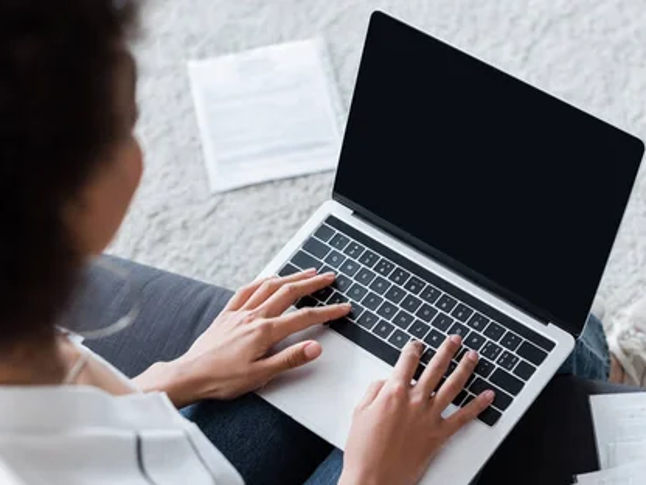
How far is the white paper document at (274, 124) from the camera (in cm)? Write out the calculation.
Opposite edges: (198, 128), (341, 100)
Real span ≈ 25.2 cm
Apparent span = √((341 - 198)² + (128 - 100)²) = 146 px
Focal length ≈ 960 px
Distance from the camera = focal length × real span / apparent span = 960 × 25.2 / 146 = 165.7 cm
